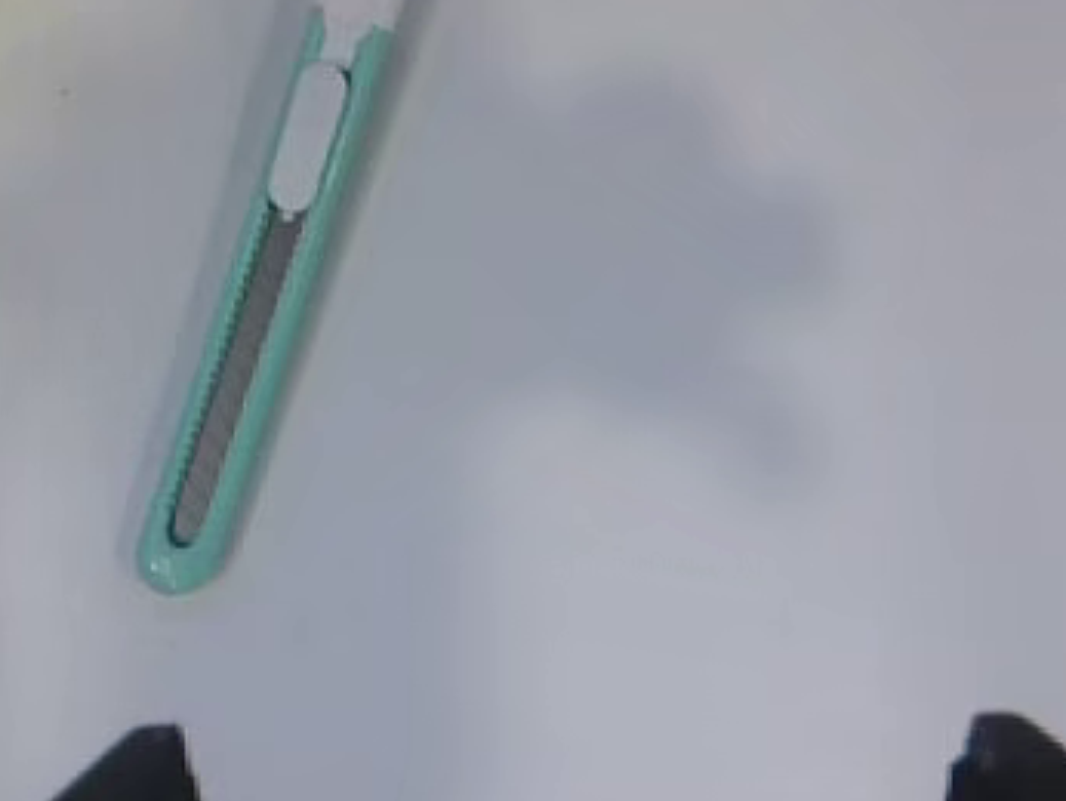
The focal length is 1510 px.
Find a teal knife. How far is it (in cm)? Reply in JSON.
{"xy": [269, 321], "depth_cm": 28.8}
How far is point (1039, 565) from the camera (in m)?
0.292
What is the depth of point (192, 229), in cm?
29.6
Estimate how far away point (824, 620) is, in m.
0.294
